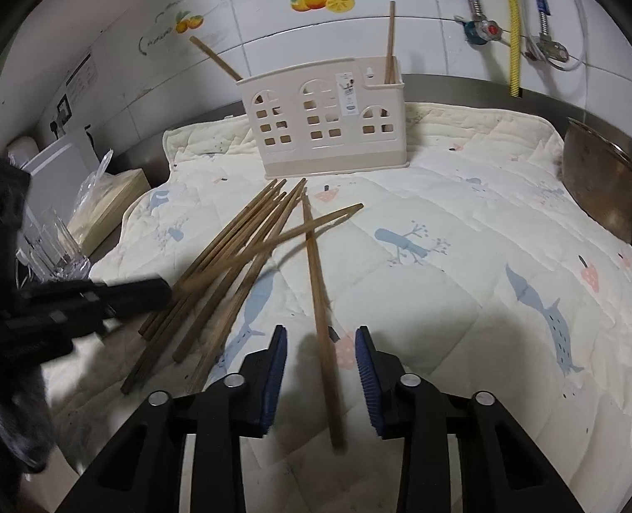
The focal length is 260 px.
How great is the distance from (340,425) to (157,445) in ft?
0.28

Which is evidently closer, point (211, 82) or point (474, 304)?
point (474, 304)

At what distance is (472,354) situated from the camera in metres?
0.11

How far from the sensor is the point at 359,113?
252mm

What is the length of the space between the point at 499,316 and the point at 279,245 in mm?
176

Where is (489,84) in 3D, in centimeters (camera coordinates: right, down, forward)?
(27.3, -27.9, 26.7)

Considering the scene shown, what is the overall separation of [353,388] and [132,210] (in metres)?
0.42

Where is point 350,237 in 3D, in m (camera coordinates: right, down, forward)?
(0.028, -0.016, 0.207)

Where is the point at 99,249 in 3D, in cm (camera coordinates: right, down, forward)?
(-40.6, -2.0, 35.2)

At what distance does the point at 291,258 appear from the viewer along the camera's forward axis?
0.20 metres

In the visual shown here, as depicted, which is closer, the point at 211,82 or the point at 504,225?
the point at 504,225

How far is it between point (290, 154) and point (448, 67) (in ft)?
0.99

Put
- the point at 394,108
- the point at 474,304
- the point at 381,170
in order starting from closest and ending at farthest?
1. the point at 474,304
2. the point at 394,108
3. the point at 381,170

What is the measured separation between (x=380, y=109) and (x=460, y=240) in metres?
0.17

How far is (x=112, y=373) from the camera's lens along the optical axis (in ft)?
0.47

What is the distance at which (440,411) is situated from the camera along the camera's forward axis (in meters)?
0.06

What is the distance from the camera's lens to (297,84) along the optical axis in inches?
9.25

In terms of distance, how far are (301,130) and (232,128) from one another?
0.18 meters

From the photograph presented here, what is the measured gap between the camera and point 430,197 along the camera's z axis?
0.757 feet

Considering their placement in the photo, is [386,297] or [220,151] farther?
[220,151]

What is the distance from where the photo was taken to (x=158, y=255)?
0.26 meters

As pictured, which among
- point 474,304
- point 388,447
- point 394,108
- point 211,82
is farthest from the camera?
point 211,82

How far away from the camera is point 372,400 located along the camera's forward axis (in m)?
0.08
